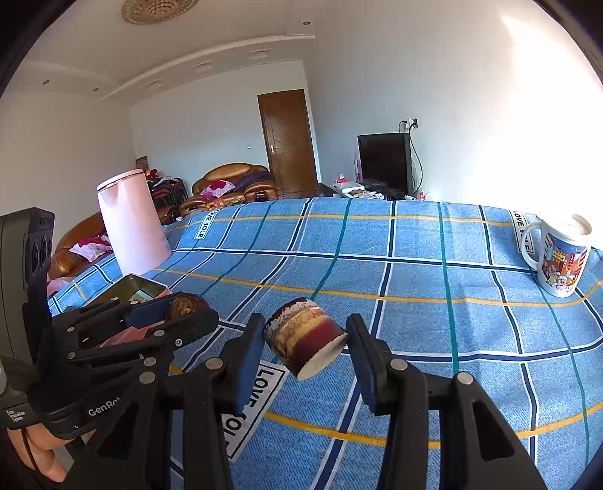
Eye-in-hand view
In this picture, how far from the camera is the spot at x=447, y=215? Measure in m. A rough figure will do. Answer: 0.3 m.
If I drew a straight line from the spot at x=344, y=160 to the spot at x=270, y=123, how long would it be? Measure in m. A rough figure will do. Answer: 1.9 m.
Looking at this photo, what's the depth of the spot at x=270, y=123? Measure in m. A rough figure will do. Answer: 3.8 m.
